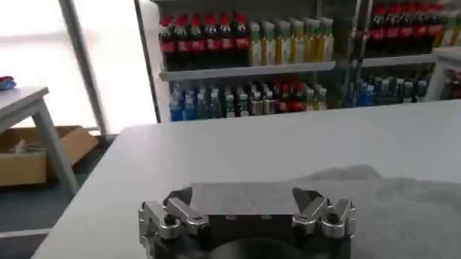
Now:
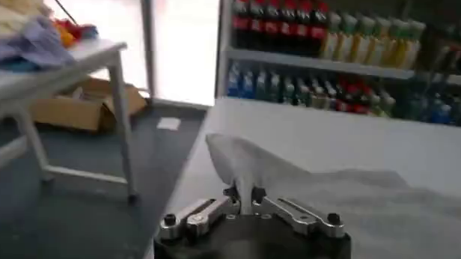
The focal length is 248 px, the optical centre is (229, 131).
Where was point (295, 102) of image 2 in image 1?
[238, 112]
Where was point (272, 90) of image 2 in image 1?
[213, 104]
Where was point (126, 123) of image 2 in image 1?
[67, 169]
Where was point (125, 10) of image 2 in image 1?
[59, 52]
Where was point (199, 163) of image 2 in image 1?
[85, 198]
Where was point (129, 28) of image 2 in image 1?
[66, 70]
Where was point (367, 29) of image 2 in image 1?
[285, 32]
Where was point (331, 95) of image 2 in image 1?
[269, 97]
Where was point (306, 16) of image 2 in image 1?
[227, 30]
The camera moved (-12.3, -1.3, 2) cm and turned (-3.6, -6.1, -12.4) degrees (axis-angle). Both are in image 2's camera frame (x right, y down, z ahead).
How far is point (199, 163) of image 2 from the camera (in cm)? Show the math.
Match in image 1: (85, 198)
Lens distortion: small
Corrected for the turn = (85, 198) rotated by (3.6, 6.1, 12.4) degrees = (111, 151)
Shift in x = 111 − 199 = -88 px
Pixels from centre = 111 − 229 = -118 px
Depth = (focal length × move right − pixels from centre × move ahead) ÷ shift = (248 × (-12.3) − (-118) × 2) ÷ (-88) = (-3050.4 − (-236)) ÷ (-88) = -2814.4 ÷ (-88) = 32.0 cm
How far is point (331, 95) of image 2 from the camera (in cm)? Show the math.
Match in image 1: (269, 97)
Lens distortion: small
Corrected for the turn = (269, 97) rotated by (3.6, 6.1, 12.4) degrees = (305, 93)
Shift in x = 305 − 331 = -26 px
Pixels from centre = 305 − 229 = 76 px
Depth = (focal length × move right − pixels from centre × move ahead) ÷ shift = (248 × (-12.3) − 76 × 2) ÷ (-26) = (-3050.4 − 152) ÷ (-26) = -3202.4 ÷ (-26) = 123.2 cm
